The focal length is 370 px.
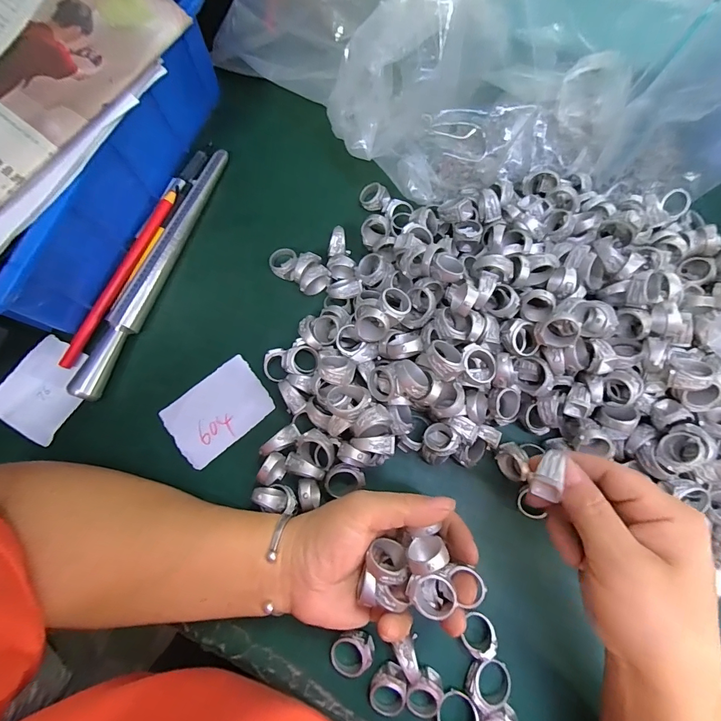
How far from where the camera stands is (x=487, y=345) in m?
0.27

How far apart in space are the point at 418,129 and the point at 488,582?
0.35 meters

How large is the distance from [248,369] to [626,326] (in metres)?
0.29

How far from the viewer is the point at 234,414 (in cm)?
29.4

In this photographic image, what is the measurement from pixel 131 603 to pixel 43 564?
51 millimetres

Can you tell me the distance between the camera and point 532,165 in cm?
32.6

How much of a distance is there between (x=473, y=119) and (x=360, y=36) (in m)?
0.12

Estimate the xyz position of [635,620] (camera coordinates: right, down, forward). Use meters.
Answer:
(0.128, 0.121, 0.175)

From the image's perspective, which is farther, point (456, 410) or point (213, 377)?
point (213, 377)

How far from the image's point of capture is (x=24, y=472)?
0.23m

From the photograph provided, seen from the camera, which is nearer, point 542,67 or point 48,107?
point 48,107

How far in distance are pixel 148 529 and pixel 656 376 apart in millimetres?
346

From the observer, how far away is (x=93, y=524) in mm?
215

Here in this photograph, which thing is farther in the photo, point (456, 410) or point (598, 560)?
point (456, 410)

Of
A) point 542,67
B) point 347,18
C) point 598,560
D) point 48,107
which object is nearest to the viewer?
point 598,560

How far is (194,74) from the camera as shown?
1.036 feet

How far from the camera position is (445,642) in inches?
10.14

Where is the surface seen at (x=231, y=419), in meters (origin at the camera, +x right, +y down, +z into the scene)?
(-0.101, 0.046, 0.293)

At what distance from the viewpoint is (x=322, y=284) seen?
1.041 feet

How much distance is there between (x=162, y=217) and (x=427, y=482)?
1.011ft

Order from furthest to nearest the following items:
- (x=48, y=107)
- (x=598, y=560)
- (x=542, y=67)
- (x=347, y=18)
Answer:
(x=542, y=67) > (x=347, y=18) > (x=48, y=107) > (x=598, y=560)

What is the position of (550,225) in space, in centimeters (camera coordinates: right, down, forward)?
(15.2, -10.8, 30.0)

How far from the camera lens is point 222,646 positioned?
0.26 m
